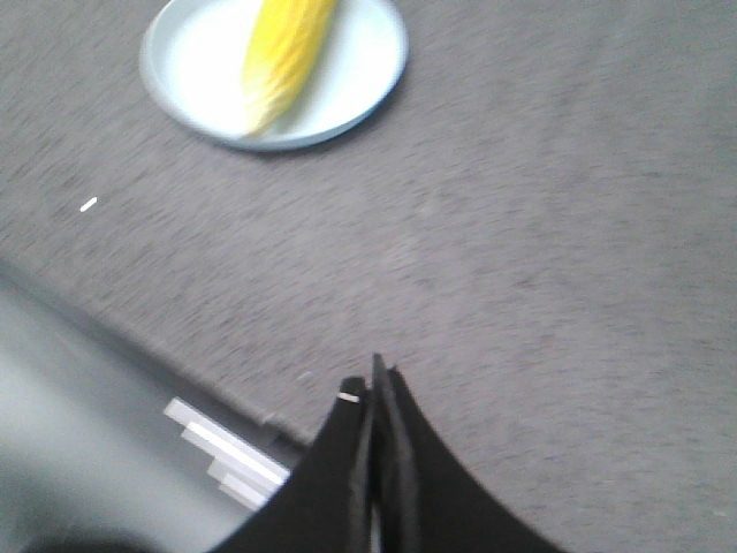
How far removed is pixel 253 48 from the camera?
369 mm

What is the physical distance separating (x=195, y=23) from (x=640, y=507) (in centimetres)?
43.5

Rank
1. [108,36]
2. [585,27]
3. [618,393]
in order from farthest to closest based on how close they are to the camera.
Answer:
1. [585,27]
2. [108,36]
3. [618,393]

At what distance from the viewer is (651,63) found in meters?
0.460

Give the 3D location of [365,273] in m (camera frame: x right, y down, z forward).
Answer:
(0.000, 0.006, 0.343)

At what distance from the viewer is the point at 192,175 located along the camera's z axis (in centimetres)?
37.2

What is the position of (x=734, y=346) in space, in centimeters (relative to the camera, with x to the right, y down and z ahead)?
(21.5, 4.8, 33.4)

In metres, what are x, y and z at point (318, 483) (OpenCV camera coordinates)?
(-0.006, 0.029, 0.076)

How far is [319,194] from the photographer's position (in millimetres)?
372

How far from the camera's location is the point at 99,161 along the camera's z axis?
1.224 ft

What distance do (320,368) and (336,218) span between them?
0.101 meters

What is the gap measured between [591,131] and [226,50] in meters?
0.278

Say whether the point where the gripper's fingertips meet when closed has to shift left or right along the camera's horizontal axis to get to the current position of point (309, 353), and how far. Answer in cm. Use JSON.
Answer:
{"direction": "left", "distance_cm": 3.4}

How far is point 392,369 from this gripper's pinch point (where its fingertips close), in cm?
19.8

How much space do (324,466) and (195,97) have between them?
371 mm

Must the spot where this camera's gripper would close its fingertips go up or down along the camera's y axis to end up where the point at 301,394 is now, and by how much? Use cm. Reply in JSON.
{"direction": "down", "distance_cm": 3.8}

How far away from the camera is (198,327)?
318 millimetres

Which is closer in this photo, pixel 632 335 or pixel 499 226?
pixel 632 335

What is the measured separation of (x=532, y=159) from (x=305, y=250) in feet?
0.575

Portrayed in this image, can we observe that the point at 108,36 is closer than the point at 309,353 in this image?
No

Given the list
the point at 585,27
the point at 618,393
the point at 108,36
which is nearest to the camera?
the point at 618,393

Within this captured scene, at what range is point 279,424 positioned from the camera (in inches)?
11.60

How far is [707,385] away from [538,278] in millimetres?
107

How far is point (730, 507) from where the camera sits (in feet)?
0.939

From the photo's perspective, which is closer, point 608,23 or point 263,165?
point 263,165

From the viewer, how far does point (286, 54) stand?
0.372 metres

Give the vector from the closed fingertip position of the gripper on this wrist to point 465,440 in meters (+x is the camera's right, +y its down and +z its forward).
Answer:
(0.049, 0.060, 0.178)
